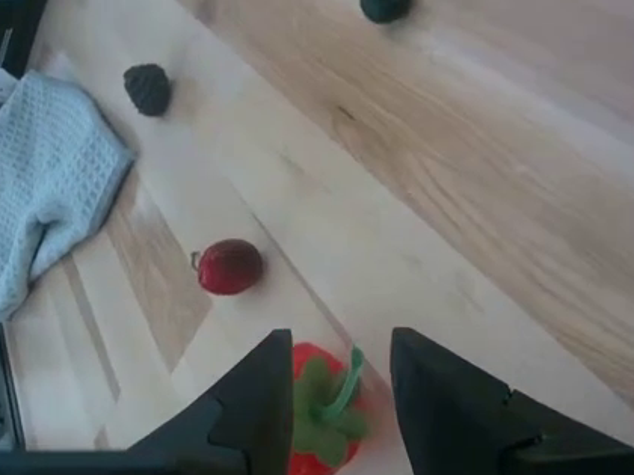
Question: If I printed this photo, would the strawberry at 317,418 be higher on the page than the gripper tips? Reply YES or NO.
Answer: NO

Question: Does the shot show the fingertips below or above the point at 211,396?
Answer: above

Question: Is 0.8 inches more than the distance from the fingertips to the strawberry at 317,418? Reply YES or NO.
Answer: NO

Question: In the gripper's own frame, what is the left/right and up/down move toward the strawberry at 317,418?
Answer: left by 0.2 inches; down by 1.1 inches

